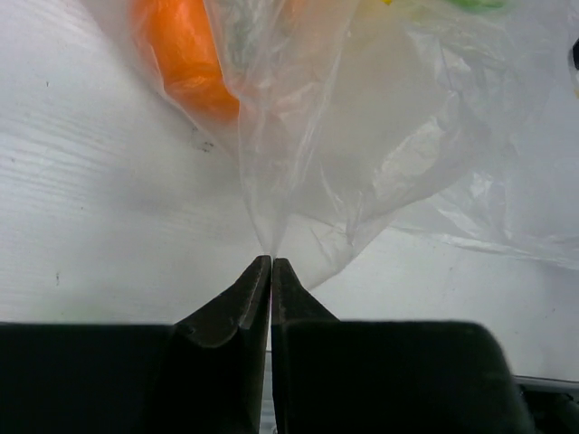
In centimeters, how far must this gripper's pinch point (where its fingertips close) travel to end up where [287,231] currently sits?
10.1

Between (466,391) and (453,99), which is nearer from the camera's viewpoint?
(466,391)

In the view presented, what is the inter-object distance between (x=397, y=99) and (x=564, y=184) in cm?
22.0

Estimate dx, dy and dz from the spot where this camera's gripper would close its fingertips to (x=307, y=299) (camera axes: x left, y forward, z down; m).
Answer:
(-0.011, -0.054, 0.004)

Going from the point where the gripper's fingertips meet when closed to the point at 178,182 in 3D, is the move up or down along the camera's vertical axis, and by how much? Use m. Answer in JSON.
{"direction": "up", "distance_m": 0.041}

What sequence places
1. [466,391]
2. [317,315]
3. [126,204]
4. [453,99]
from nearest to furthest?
[466,391]
[317,315]
[126,204]
[453,99]

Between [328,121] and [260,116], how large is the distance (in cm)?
5.1

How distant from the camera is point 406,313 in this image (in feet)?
1.068

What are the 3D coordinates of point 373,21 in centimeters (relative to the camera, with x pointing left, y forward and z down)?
(-5.7, 23.0, -13.2)

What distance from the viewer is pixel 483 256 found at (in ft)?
1.106

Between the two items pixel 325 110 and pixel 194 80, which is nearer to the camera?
pixel 194 80

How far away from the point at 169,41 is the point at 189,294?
6.08 inches

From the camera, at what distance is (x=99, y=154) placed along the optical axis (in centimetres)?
19.2

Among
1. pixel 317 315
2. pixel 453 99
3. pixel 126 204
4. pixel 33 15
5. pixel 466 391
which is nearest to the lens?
pixel 466 391

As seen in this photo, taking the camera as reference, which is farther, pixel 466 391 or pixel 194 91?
pixel 194 91

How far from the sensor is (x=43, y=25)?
165 millimetres

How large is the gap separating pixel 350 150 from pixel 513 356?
35.4 cm

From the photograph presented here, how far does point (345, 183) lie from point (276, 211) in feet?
0.176

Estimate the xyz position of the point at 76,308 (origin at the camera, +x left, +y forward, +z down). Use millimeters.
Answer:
(129, 216, 53)

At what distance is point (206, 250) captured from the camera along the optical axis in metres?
0.234

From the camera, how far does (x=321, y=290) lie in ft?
0.918

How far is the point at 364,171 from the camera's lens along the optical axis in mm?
253

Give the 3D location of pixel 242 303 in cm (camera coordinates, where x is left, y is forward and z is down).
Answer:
(1.1, 9.2, 2.1)

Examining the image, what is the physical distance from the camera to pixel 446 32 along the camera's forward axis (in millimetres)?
254

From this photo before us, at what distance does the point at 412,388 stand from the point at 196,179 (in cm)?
20.0

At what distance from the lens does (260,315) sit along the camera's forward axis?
0.303 ft

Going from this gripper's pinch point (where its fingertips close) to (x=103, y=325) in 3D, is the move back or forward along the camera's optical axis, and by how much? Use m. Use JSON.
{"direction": "back", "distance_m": 0.115}
